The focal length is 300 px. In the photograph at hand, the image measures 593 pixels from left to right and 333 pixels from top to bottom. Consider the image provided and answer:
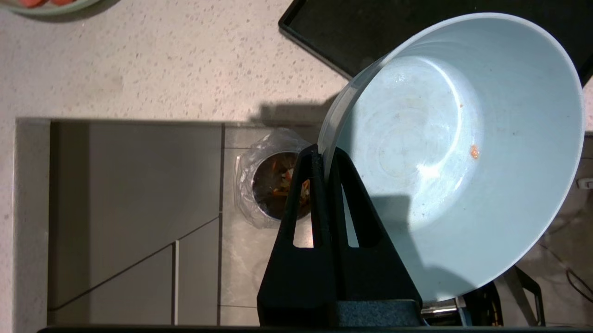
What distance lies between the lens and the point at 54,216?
0.37 meters

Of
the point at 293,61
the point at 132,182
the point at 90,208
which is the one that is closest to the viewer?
the point at 293,61

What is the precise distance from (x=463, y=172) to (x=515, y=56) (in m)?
0.07

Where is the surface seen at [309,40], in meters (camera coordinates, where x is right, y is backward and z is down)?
(0.013, -0.282, -0.124)

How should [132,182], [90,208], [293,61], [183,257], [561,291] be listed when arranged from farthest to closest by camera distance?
[561,291], [183,257], [132,182], [90,208], [293,61]

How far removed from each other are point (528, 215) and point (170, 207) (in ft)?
2.15

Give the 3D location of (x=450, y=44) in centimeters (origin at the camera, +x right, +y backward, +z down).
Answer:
(6.8, -13.2, -5.6)

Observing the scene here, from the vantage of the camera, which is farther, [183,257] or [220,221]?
[220,221]

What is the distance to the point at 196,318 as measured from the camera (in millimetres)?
838

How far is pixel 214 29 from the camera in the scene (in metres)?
0.29

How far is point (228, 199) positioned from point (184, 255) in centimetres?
39.1

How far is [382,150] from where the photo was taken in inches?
6.53

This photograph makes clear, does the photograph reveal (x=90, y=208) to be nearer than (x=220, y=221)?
Yes

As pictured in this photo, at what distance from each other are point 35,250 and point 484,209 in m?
0.42

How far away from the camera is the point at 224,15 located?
11.39 inches

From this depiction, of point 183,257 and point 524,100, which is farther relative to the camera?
point 183,257

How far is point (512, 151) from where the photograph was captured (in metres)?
0.15

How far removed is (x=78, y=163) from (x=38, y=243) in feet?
0.38

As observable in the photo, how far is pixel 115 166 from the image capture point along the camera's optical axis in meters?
0.47

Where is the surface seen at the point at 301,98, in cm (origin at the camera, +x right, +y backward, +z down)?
(0.5, -28.9, -7.1)

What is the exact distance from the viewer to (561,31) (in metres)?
0.26

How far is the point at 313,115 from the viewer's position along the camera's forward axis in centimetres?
28.9

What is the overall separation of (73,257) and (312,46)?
404 millimetres
